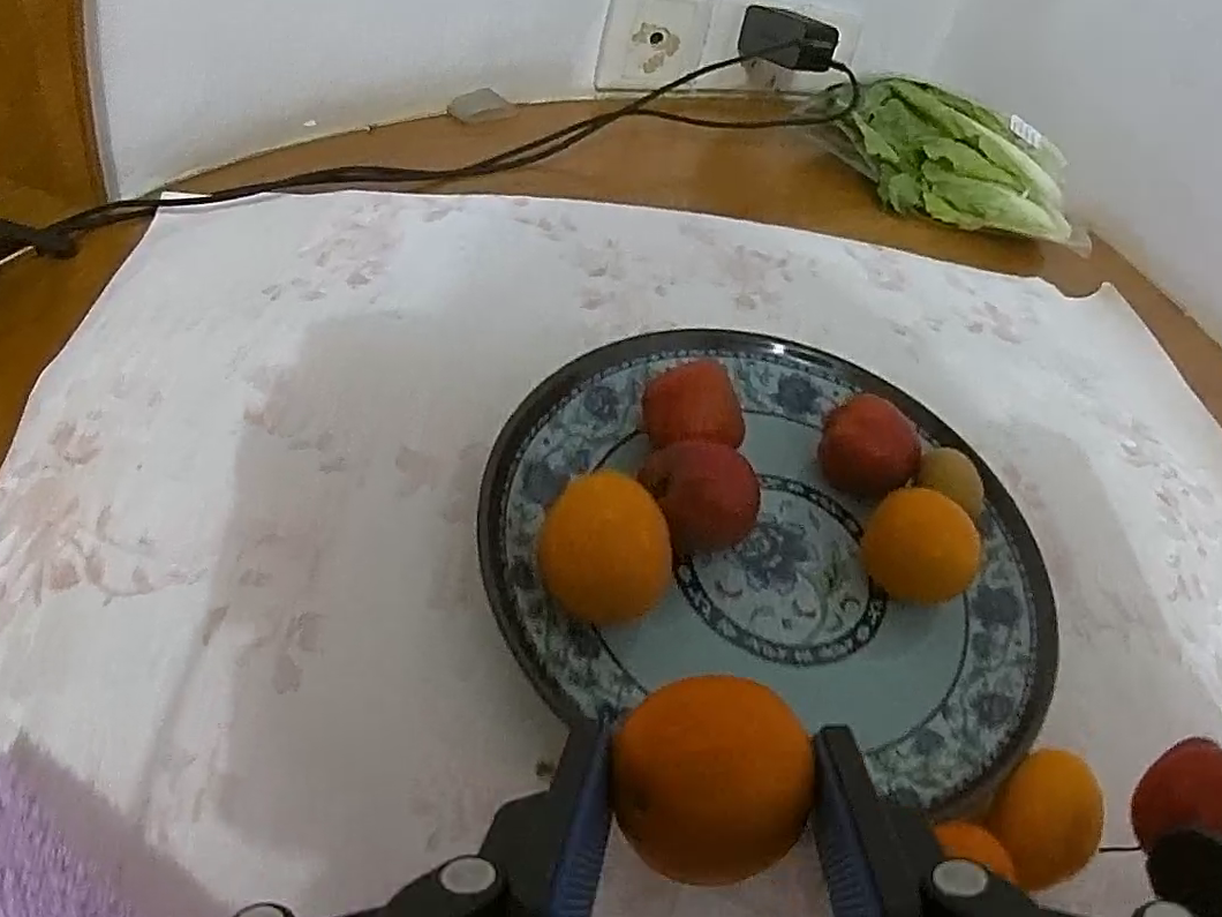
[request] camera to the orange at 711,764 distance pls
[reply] 10.3 cm
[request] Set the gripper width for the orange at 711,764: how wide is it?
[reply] 3.2 cm
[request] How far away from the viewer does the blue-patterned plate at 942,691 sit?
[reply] 19.4 cm
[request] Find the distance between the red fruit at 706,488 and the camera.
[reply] 17.9 cm
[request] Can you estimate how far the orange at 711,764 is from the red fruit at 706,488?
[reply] 9.0 cm
